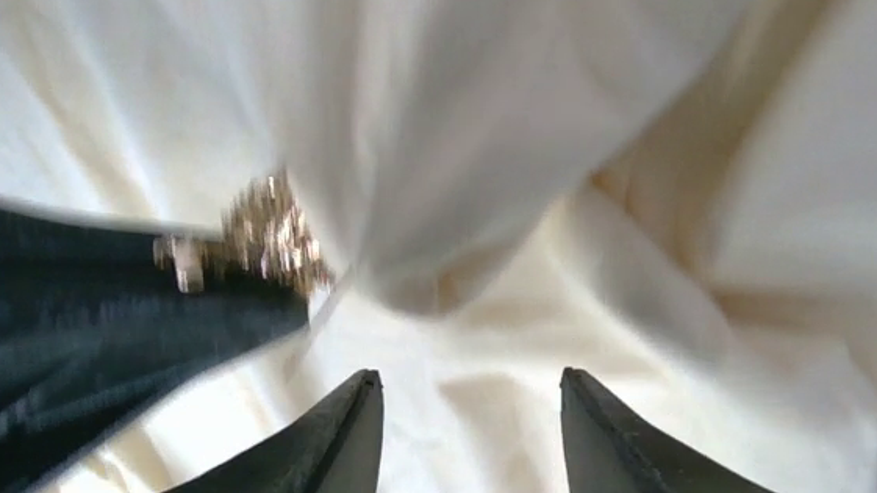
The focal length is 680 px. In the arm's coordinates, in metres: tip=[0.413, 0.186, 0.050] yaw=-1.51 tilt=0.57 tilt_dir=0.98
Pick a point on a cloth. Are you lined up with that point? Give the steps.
Cloth: pixel (699, 155)
Where the gripper would land: (541, 295)
Gap right in the image ~ 0.035 m
Gap up in the image ~ 0.044 m
Image right, in the arm's axes = (cos(yaw), sin(yaw)) = (cos(-1.51), sin(-1.51)) = (0.061, -0.998)
Image up, in the arm's axes = (-sin(yaw), cos(yaw)) = (0.998, 0.061)
Move = gap right * image right + gap up * image up = 0.035 * (0.061, -0.998) + 0.044 * (0.998, 0.061) = (0.046, -0.032) m
New position = tip + move = (0.413, 0.186) + (0.046, -0.032) = (0.459, 0.154) m
Length of the move = sqrt(0.046**2 + (-0.032)**2) = 0.056 m
Lined up (within 0.02 m)? 0.056 >= 0.02, so no
